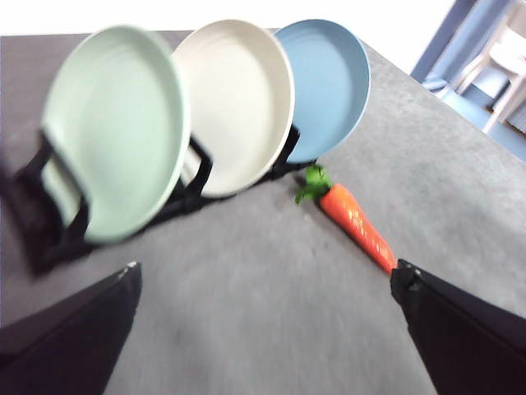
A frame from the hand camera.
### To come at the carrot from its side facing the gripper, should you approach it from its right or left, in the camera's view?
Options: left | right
left

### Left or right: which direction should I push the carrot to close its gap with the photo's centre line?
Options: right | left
left

